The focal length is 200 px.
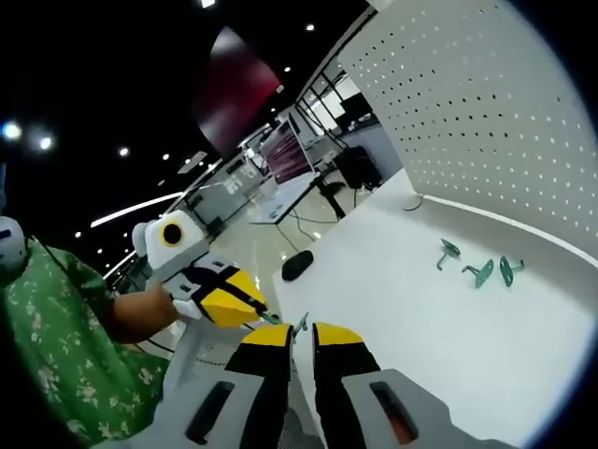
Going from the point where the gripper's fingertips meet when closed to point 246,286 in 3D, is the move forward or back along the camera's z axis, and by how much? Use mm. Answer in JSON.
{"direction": "forward", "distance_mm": 22}

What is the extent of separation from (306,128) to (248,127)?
216.25 inches

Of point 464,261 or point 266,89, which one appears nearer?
point 464,261

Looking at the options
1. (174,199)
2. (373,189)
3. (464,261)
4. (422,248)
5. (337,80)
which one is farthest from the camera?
(174,199)

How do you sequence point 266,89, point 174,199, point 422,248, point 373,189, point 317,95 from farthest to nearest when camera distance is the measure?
point 174,199, point 317,95, point 373,189, point 266,89, point 422,248

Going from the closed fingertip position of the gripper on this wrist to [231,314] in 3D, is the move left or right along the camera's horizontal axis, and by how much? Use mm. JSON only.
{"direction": "left", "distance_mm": 64}

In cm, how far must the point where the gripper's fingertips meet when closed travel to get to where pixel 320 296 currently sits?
26.5

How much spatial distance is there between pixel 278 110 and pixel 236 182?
118.23 inches

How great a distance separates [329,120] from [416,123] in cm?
545.0

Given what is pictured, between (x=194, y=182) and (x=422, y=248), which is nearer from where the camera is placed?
(x=422, y=248)

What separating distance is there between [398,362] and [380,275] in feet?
0.540

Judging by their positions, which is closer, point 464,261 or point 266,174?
point 464,261

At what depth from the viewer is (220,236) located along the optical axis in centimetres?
531.8

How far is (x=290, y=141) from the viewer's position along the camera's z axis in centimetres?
70.9

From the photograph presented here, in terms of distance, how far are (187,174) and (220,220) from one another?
1720 millimetres

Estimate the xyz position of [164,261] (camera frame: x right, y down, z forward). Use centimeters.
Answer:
(-14.9, 3.2, 17.5)

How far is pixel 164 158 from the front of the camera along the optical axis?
10.874 feet

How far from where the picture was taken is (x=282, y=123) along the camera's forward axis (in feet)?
2.216

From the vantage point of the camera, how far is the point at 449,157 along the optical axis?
25.2 cm

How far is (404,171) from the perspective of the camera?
565 mm

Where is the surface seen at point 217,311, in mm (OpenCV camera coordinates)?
(-65, 60, 131)

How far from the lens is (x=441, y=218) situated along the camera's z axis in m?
0.320

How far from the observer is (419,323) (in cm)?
20.9

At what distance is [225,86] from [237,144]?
0.931 feet

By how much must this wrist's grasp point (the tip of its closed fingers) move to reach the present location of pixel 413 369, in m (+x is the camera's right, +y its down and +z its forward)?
(0.120, 0.108, 0.036)

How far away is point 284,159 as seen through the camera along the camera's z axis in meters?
0.810

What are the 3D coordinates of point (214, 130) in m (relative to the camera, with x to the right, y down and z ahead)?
(-0.414, -0.475, 0.772)
